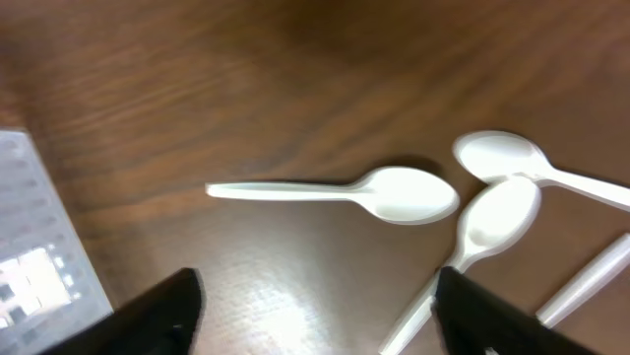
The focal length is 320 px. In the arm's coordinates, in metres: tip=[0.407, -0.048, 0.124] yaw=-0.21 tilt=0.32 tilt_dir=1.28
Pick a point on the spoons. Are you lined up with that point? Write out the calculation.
Spoons: at (409, 193)
Where the gripper would land: (307, 204)
Error right in the picture ≈ 0.072 m
Error up in the picture ≈ 0.008 m
Picture right, in the arm's axes = (cos(yaw), sin(yaw)) = (cos(-0.21), sin(-0.21)) = (0.978, -0.208)
Picture up, in the arm's axes = (-sin(yaw), cos(yaw)) = (0.208, 0.978)
Move = error right × picture right + error up × picture up = 0.072 × (0.978, -0.208) + 0.008 × (0.208, 0.978) = (0.072, -0.007) m
New position = tip + move = (0.407, -0.048) + (0.072, -0.007) = (0.479, -0.055) m
Length of the move = √(0.072² + (-0.007)²) = 0.072 m
Lined up (within 0.02 m)? 0.072 ≥ 0.02, so no
